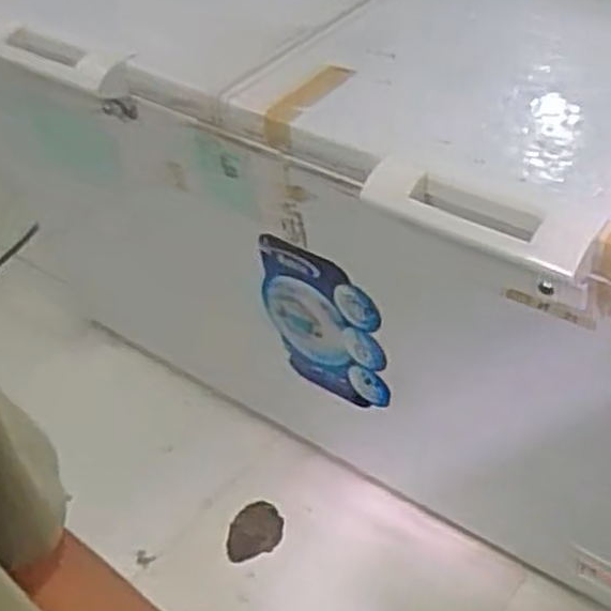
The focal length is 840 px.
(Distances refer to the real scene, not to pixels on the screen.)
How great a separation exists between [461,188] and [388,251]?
195mm

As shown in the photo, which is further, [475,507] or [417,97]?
[475,507]

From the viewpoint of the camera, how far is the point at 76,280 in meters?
1.972

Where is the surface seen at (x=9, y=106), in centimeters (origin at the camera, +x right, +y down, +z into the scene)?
(-52.5, -36.4, 166.9)

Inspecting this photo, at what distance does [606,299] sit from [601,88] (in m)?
0.448

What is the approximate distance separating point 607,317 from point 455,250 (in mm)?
211

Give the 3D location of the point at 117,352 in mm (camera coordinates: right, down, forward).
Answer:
(-406, 106, 2008)

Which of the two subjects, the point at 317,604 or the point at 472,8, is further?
the point at 317,604

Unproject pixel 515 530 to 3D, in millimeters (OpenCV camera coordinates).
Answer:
(376, 406, 1470)

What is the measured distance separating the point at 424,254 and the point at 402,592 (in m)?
0.734

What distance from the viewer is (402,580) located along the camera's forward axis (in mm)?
1550

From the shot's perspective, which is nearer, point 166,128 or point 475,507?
point 166,128

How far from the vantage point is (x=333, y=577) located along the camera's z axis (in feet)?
5.232

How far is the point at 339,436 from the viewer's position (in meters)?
1.706

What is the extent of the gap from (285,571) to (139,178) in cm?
76.8

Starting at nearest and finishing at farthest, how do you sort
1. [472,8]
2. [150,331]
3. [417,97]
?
[417,97] → [472,8] → [150,331]

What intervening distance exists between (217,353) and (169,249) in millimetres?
313

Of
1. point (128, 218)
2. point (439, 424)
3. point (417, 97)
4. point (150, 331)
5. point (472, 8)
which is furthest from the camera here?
point (150, 331)

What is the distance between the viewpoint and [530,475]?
140.9 cm

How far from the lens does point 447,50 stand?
1.219m

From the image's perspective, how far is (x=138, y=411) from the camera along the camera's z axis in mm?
1944

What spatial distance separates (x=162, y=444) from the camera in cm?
190.6

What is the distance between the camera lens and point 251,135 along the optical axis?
1211 millimetres
